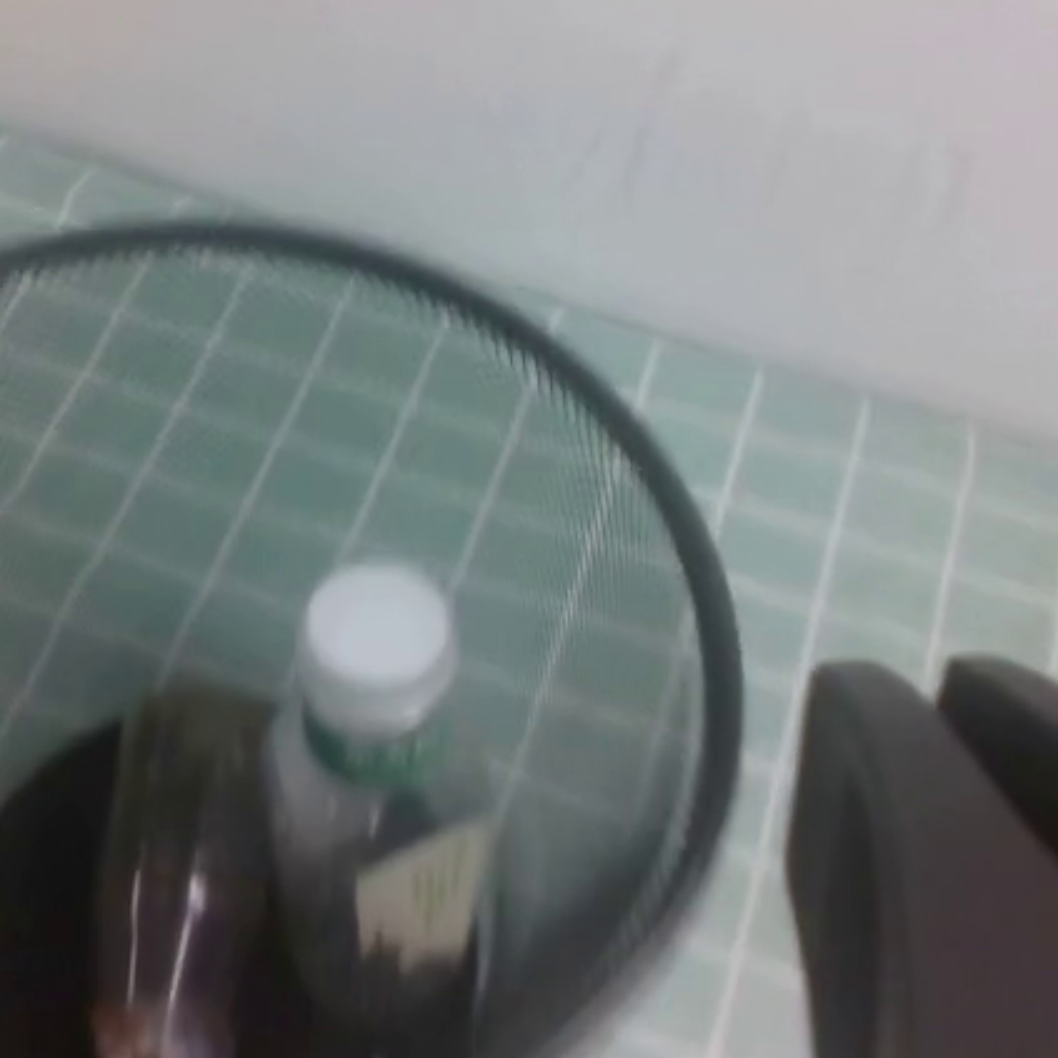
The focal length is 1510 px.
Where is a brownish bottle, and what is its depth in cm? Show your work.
Location: (186, 864)
Opposite edges: (100, 870), (263, 893)
Size in the image = sqrt((263 - 100)^2 + (893 - 870)^2) = 165 px
Physical size: about 5.6 cm
Depth = focal length * physical size / size in the image = 1510 * 5.6 / 165 = 51.2 cm
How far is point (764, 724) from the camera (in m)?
0.612
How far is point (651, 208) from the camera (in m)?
0.631
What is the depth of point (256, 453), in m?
0.674
